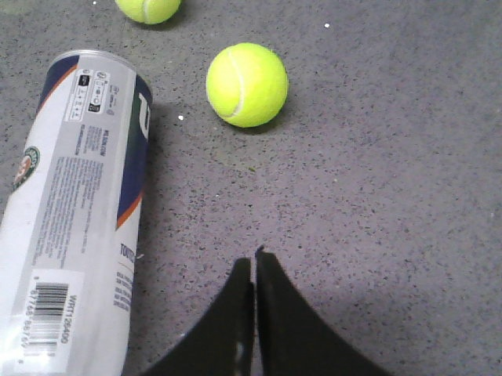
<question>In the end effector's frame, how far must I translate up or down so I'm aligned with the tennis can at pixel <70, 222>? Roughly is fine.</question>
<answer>down 22 mm</answer>
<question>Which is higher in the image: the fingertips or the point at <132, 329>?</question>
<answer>the fingertips</answer>
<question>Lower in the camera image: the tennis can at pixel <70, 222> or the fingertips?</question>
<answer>the fingertips</answer>
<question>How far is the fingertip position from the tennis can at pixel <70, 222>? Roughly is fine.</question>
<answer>130 mm</answer>
